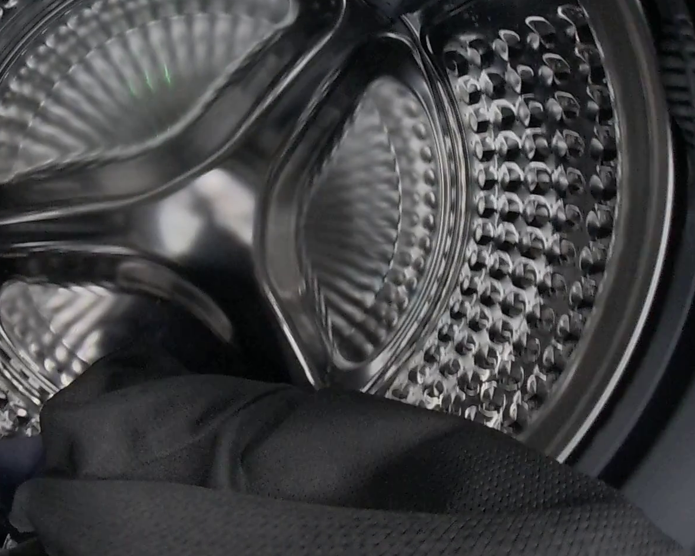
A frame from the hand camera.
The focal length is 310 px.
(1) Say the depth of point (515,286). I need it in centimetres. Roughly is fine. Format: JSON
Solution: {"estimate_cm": 26}
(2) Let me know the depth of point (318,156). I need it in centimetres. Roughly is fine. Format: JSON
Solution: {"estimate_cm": 24}
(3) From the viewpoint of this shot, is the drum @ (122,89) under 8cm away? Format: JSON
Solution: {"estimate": false}
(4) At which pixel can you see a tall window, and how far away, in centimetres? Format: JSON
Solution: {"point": null, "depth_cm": null}
